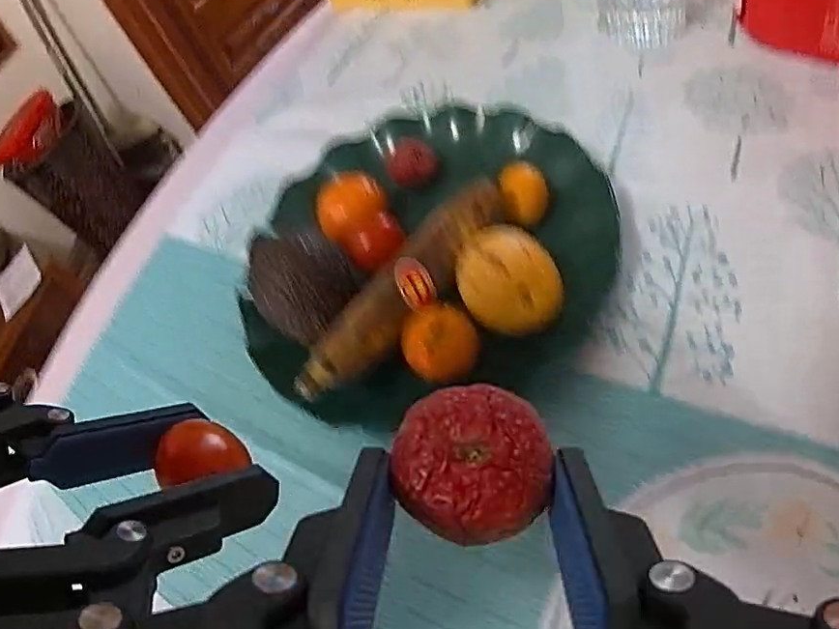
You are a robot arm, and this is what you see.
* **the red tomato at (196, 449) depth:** 0.148 m.
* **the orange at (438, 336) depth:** 0.303 m.
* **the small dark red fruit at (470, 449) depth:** 0.108 m.
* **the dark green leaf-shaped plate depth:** 0.398 m.
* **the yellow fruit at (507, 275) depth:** 0.292 m.
